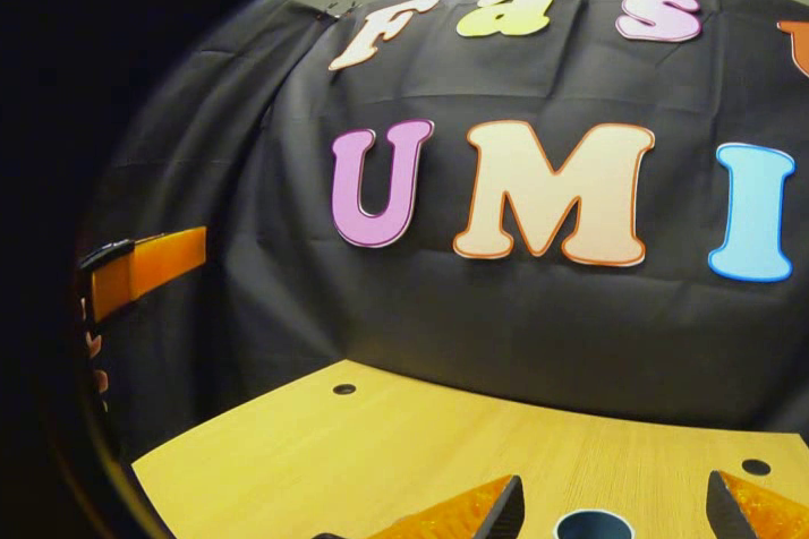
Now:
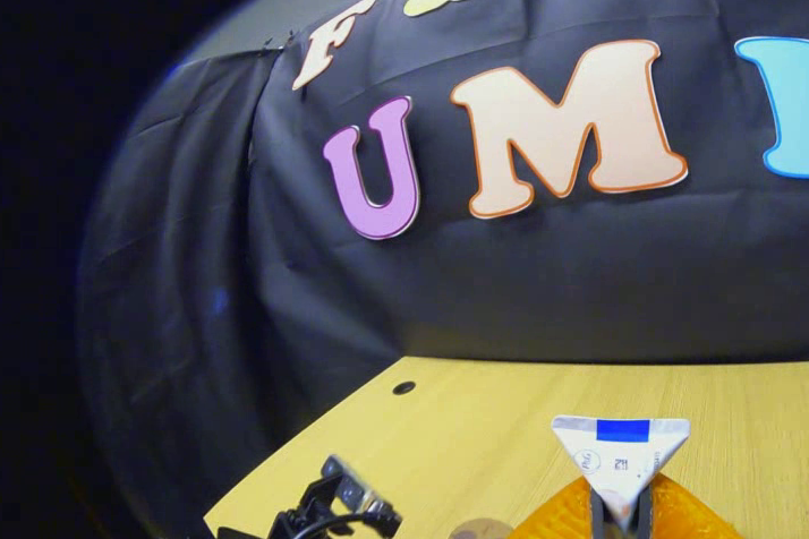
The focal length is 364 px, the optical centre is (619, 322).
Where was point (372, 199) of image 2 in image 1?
[364, 207]
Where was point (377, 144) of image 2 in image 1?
[388, 156]
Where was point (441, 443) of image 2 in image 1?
[380, 447]
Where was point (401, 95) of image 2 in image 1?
[426, 118]
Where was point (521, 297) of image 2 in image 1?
[473, 332]
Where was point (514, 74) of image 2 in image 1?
[528, 130]
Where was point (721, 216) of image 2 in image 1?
[661, 298]
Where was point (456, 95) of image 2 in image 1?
[472, 135]
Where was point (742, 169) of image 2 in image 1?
[689, 263]
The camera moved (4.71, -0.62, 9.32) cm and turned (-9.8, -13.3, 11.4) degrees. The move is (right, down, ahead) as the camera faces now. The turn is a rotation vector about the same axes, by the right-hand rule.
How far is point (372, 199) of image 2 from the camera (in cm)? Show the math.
Same point in image 1: (364, 207)
Lens distortion: too large to triangulate
Depth ≈ 54.6 cm
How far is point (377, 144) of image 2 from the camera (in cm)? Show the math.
Same point in image 1: (388, 156)
Lens distortion: too large to triangulate
Depth ≈ 49.6 cm
